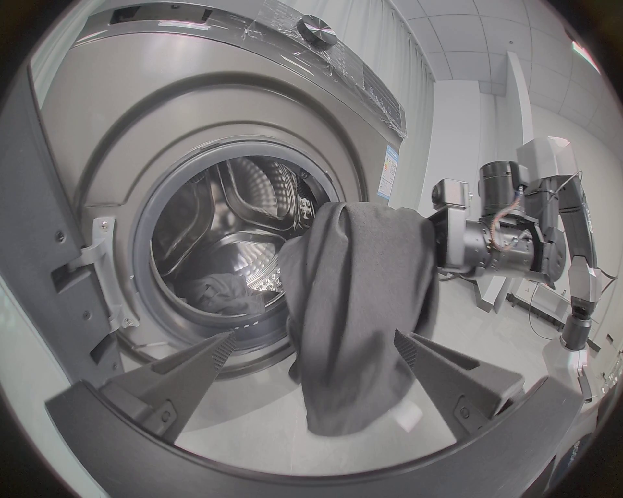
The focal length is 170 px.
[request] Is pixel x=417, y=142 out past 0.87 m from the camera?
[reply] Yep.
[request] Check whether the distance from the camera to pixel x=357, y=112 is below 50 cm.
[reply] Yep.
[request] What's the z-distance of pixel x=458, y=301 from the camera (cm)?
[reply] It's roughly 122.8 cm from the lens.
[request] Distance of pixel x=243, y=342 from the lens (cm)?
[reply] Depth: 25.7 cm.
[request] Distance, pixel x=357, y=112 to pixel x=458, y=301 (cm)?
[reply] Looks like 181.0 cm.
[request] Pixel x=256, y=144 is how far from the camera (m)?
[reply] 0.160 m from the camera.
